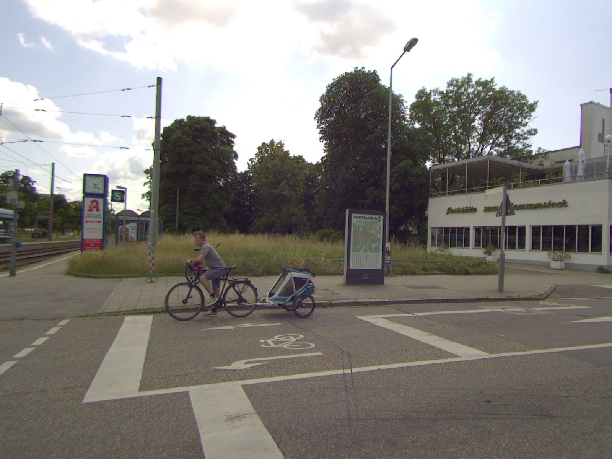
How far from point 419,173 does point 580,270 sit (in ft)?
47.7

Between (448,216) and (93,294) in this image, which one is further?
(448,216)

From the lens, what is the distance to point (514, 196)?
24751 mm

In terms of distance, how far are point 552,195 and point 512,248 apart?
4.04m

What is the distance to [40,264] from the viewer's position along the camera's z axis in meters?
14.9

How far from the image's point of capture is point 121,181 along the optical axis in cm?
2419

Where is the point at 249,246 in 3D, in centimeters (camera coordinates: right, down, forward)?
(-238, 68, 1597)

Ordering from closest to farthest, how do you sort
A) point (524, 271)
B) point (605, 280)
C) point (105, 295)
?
point (105, 295) < point (605, 280) < point (524, 271)

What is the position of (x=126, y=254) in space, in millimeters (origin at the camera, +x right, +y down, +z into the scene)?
(-6421, 863, 13537)

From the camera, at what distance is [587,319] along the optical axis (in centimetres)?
755

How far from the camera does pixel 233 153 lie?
58.4 meters

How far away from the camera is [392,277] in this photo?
1308 cm

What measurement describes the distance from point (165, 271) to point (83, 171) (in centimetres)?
644

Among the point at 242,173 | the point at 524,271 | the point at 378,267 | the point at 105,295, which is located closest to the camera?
the point at 105,295

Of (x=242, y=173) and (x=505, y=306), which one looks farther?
(x=242, y=173)

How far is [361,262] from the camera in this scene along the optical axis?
12.2m

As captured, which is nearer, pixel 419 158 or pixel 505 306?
pixel 505 306

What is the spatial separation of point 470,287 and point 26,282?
41.8ft

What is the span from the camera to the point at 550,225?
2285cm

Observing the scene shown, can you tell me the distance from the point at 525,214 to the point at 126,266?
23215 mm

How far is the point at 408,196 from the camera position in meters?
32.6

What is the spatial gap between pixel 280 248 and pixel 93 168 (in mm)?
8430

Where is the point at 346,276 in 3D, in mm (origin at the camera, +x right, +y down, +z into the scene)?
(1296, 1458, 12042)
